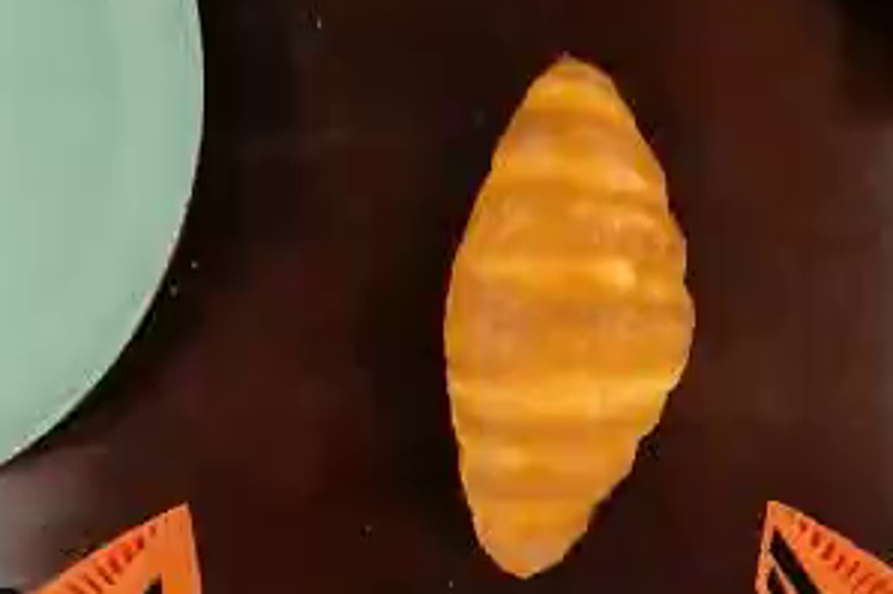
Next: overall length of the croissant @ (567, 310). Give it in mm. I'd say 124 millimetres.
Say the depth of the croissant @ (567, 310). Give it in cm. 17.9 centimetres, roughly.
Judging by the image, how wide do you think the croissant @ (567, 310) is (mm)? About 66 millimetres across.
